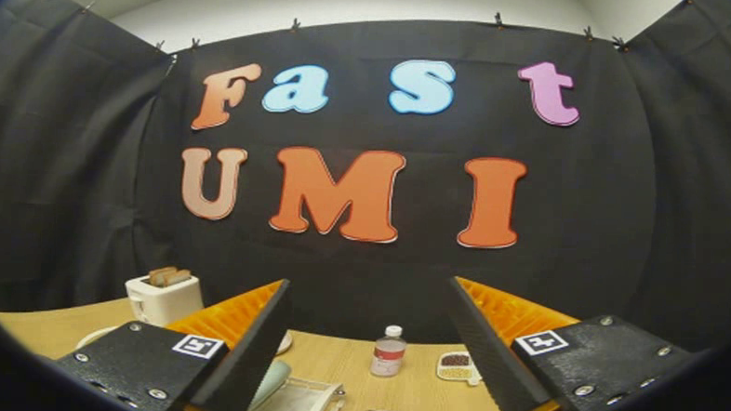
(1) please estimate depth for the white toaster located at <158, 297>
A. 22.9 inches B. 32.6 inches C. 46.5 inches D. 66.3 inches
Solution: A
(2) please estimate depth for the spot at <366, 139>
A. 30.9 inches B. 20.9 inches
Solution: A
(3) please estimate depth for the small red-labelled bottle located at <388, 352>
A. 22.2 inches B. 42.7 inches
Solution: A
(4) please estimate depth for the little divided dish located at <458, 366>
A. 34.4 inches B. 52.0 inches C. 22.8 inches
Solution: C
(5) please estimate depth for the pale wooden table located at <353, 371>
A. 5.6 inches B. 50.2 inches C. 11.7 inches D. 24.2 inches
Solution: D
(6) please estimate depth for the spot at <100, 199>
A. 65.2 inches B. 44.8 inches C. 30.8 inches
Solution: C
